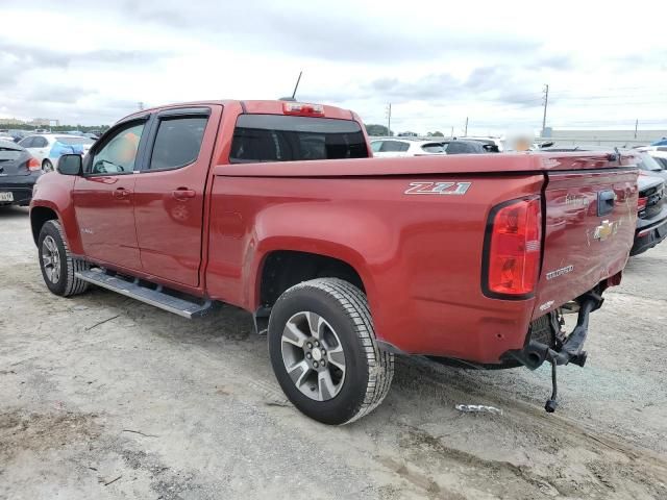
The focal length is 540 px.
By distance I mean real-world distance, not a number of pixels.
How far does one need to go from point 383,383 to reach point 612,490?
3.84ft

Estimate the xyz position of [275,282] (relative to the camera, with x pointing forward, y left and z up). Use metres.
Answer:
(3.52, 0.38, -0.21)

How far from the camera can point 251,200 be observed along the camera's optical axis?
10.7 ft

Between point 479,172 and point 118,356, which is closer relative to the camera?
point 479,172

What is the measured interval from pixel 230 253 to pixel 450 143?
11457 mm

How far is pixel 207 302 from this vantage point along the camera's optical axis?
3818mm

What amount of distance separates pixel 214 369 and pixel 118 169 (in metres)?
1.95

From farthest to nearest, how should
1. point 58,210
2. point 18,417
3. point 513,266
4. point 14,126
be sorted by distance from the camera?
point 14,126 → point 58,210 → point 18,417 → point 513,266

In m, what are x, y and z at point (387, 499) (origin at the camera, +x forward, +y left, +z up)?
(2.43, -0.24, -1.13)

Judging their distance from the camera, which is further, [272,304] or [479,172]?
[272,304]

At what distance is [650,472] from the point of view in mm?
2672

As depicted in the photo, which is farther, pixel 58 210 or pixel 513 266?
pixel 58 210

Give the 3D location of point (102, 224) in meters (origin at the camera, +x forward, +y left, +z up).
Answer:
(4.63, 1.98, 0.22)

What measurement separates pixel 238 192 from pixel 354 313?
113 cm

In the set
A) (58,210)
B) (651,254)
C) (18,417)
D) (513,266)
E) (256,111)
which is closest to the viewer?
(513,266)

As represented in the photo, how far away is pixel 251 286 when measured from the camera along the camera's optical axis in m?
3.34

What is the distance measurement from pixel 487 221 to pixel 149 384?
2.45 m

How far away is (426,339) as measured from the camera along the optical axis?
2562 mm

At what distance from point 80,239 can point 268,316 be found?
2475 millimetres

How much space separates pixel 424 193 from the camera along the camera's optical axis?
243 cm

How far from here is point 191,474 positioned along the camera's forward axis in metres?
2.60

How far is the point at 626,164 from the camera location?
10.00 feet

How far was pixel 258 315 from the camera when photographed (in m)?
3.45
